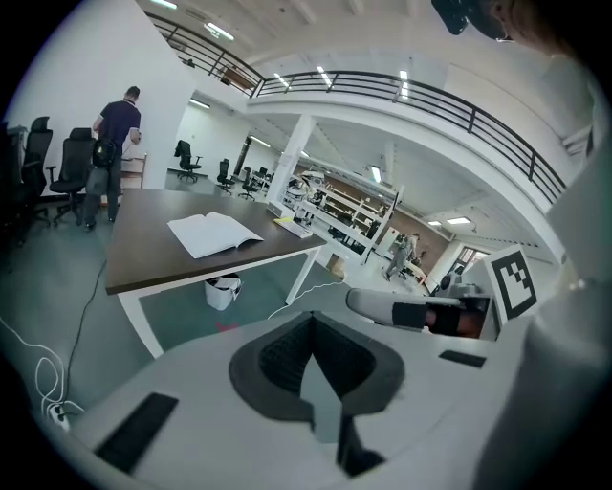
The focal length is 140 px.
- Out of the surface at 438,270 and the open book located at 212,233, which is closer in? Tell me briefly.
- The open book located at 212,233 is the nearer one.
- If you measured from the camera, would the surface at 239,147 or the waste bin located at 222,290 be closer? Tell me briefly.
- That would be the waste bin located at 222,290.
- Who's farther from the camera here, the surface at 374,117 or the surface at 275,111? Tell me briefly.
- The surface at 275,111 lies farther out.
